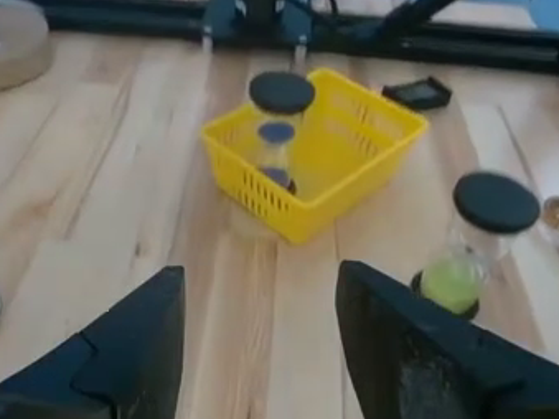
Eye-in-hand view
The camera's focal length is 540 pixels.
How far apart are the spot at pixel 467,263 and the spot at pixel 419,32 in real space, point to point? roughly 37.1 cm
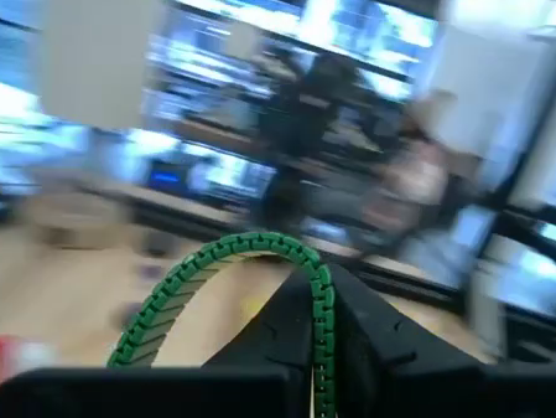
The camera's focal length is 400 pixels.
How far apart are the spot at pixel 128,309 and the spot at pixel 118,280 in real space, point to point? roughly 6.2 cm
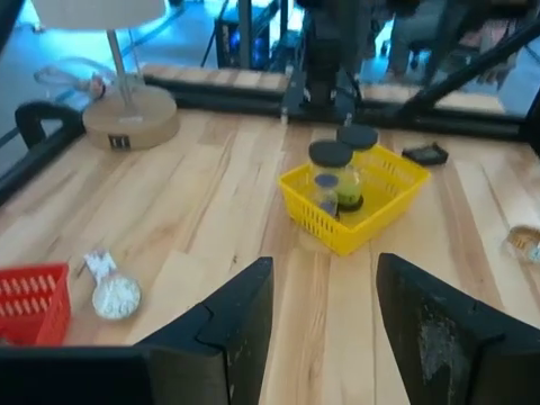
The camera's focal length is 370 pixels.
How far apart are the spot at pixel 153,78 and the spot at pixel 20,249 in real space, point to point? roughly 43.5 cm
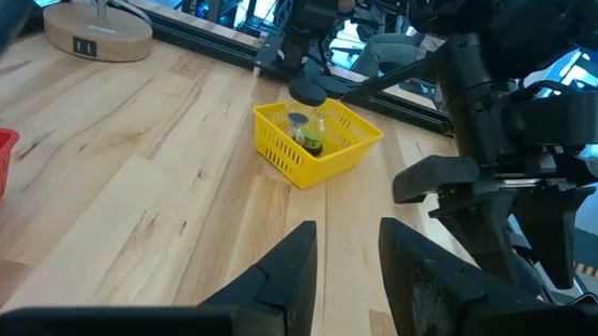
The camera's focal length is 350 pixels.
How far apart are the spot at pixel 273,203 and the spot at pixel 159,71 in real space, point to point? roughly 30.5 cm
